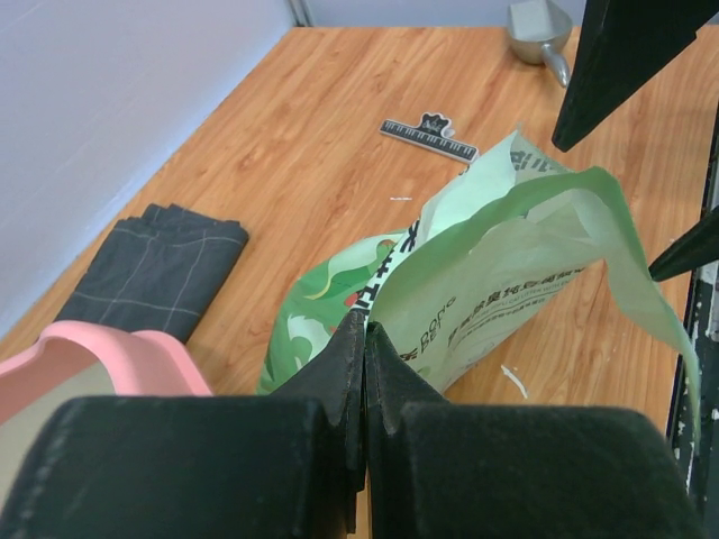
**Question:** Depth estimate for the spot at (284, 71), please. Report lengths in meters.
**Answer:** 0.765 meters.

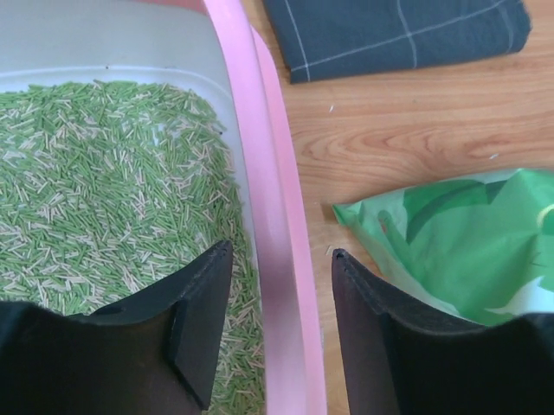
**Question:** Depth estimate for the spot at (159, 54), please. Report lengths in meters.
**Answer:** 0.261 meters.

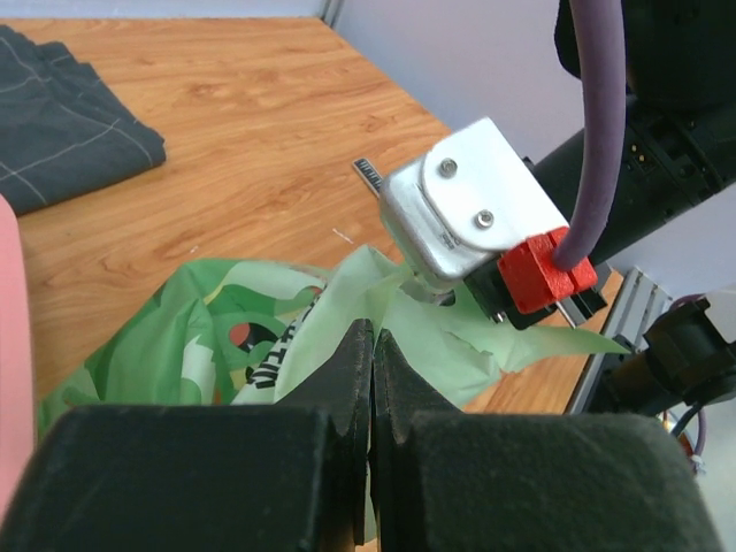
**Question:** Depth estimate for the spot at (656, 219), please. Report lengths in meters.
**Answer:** 0.184 meters.

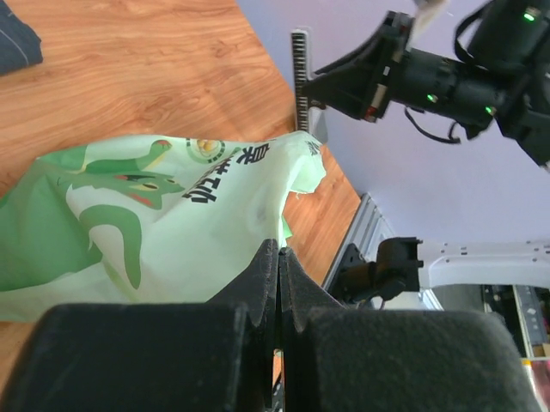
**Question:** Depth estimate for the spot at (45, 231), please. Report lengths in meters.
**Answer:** 0.248 meters.

